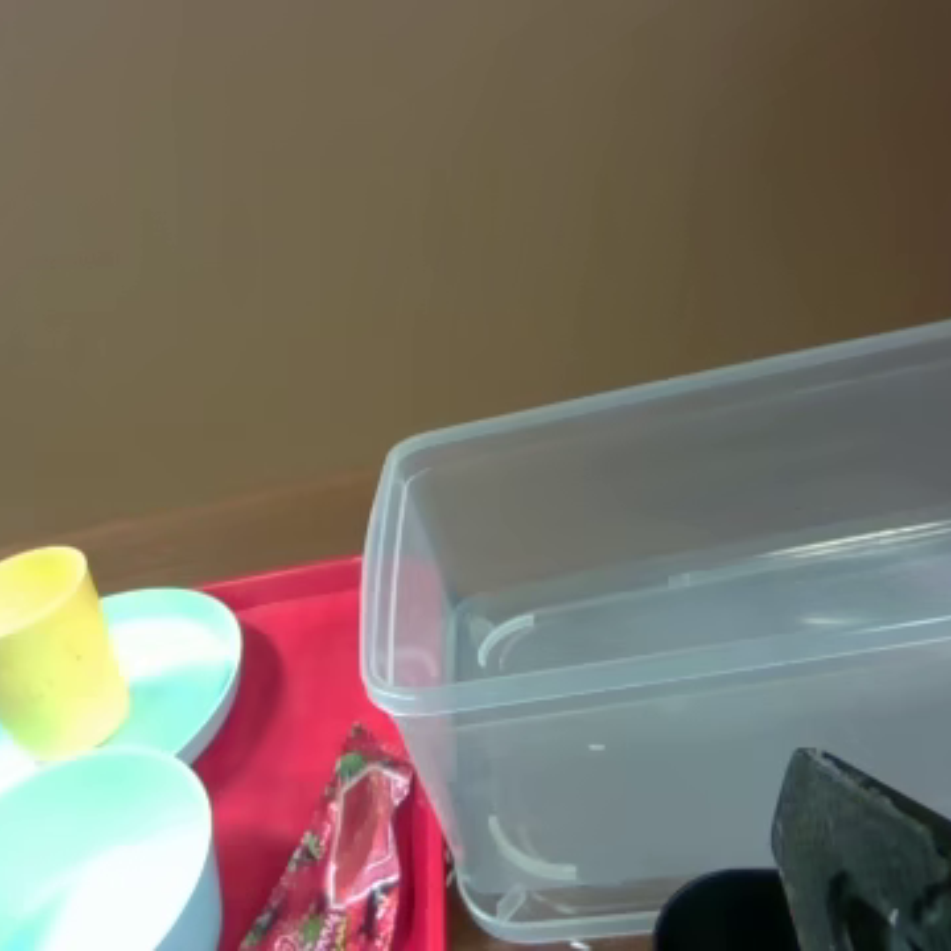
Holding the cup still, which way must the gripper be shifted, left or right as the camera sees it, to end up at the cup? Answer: left
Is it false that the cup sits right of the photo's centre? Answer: yes
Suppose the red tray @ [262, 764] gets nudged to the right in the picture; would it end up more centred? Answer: yes
